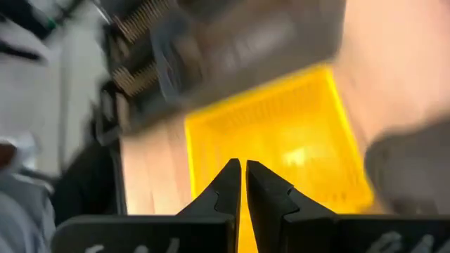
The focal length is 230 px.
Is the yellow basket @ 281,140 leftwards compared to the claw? no
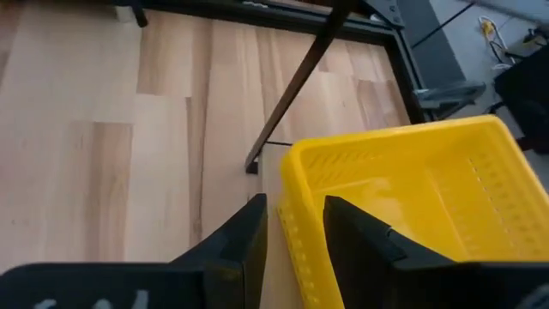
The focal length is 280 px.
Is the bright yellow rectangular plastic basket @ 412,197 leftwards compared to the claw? no
